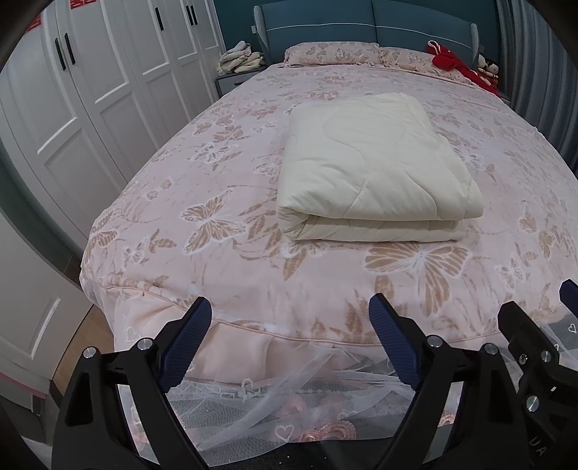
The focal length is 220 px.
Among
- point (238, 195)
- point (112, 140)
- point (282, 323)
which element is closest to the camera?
point (282, 323)

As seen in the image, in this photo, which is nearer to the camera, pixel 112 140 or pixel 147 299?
pixel 147 299

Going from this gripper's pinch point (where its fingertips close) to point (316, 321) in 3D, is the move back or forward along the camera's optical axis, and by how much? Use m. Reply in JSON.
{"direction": "forward", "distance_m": 0.095}

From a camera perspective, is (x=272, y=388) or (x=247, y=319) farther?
(x=247, y=319)

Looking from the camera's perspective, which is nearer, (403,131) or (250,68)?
(403,131)

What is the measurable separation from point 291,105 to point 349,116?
465 millimetres

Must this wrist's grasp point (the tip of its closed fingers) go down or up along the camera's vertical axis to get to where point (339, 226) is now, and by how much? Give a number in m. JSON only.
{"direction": "up", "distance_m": 0.045}

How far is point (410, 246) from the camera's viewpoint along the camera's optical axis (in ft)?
0.851

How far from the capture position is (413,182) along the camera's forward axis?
200mm

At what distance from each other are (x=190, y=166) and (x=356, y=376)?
510 mm

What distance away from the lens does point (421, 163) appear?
0.205 m

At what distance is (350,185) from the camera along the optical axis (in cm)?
21.8

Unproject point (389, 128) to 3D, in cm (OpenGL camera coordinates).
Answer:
(12.8, 13.6, -24.0)

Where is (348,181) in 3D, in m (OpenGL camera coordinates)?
(0.062, 0.055, -0.219)

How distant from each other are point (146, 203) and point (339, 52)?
1.493 meters

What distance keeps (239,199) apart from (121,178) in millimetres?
1058

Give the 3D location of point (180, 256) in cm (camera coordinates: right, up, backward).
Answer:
(-15.9, -3.1, -29.5)

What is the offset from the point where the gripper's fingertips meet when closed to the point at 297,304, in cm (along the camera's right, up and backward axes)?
(1.0, -4.3, -10.8)

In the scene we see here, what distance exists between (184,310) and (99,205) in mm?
1057

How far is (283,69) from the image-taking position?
3.888 ft

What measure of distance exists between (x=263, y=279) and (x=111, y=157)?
1.181 meters

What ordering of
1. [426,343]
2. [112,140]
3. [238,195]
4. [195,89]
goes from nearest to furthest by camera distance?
[426,343] → [238,195] → [112,140] → [195,89]

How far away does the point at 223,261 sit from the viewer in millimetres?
283

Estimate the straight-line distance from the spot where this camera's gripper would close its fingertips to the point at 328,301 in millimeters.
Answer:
121

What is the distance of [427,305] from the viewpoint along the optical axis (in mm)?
211

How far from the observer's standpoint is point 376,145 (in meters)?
0.225

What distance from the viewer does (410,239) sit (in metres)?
0.250
